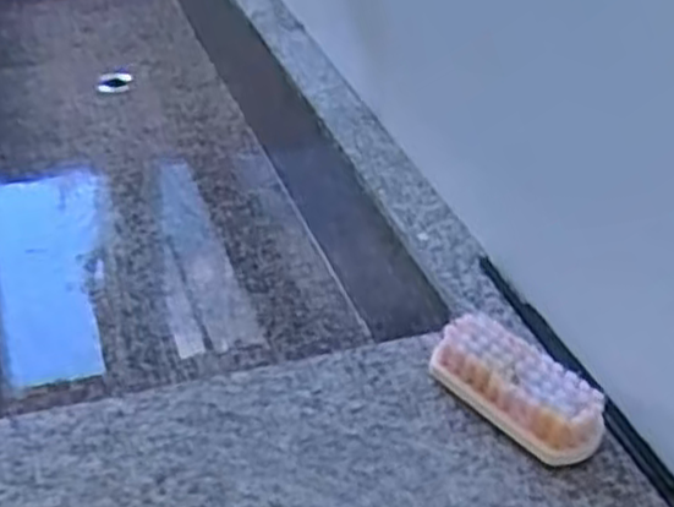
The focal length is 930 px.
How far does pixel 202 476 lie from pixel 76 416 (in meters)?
0.090

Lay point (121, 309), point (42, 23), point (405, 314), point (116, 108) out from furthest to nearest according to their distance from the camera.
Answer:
point (42, 23), point (116, 108), point (121, 309), point (405, 314)

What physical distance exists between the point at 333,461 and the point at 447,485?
6.7 centimetres

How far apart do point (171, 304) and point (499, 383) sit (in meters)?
0.496

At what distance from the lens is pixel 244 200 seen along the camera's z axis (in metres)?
1.131

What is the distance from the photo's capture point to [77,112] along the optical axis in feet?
4.193

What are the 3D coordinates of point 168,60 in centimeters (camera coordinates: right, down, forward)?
(-26.1, -29.7, 141.5)

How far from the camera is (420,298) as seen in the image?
82.4 cm

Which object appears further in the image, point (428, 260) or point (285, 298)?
point (285, 298)

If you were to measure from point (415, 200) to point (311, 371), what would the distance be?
0.225 metres

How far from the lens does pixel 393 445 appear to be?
0.569 meters

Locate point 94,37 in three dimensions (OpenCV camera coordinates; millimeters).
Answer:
(-379, -338, 1428)

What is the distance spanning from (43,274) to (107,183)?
0.639 feet

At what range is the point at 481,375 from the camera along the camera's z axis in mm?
585

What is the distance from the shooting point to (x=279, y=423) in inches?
22.63

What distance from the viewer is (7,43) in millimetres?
1452

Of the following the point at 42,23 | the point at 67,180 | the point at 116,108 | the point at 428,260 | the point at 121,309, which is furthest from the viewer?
the point at 42,23

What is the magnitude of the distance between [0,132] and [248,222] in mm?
392

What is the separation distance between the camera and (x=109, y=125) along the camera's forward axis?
125.1 centimetres

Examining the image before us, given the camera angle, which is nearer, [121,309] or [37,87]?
[121,309]

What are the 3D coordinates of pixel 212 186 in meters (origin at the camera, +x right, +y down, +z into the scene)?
(-0.157, -0.084, 1.156)

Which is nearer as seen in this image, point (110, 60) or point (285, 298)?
point (285, 298)

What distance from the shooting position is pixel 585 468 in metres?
0.563
